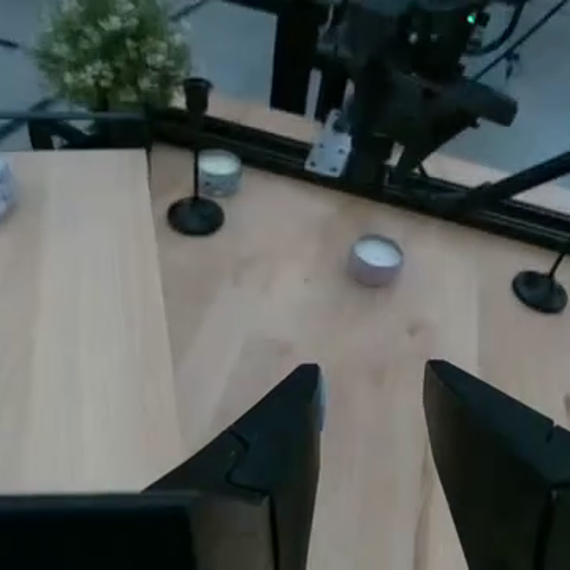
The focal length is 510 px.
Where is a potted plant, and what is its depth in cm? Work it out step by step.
Position in the image: (111, 54)
Edge pixels: (34, 55), (189, 55)
Apparent span = 189 − 34 = 155 px
Real span ≈ 16.8 cm
Depth = focal length × real span / apparent span = 510 × 16.8 / 155 = 55.3 cm
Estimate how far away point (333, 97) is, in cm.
98.0
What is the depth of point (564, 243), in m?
0.689
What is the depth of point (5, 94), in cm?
230.3
